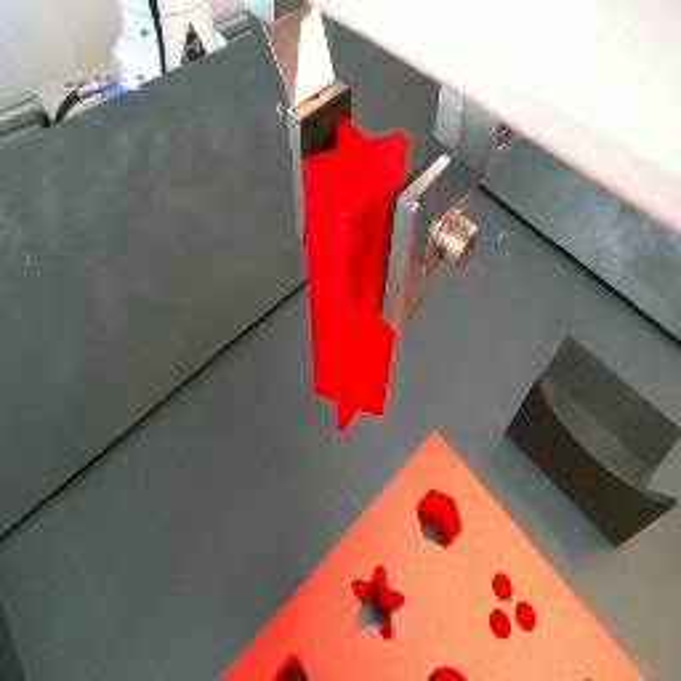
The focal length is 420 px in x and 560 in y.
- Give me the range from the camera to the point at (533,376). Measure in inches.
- 17.9 inches
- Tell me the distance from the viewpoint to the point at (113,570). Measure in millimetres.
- 342 millimetres
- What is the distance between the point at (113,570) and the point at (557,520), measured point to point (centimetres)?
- 39.1 centimetres
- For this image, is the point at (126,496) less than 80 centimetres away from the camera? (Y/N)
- Y
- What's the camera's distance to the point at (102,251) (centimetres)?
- 36.6 centimetres
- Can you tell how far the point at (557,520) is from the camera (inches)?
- 15.0 inches
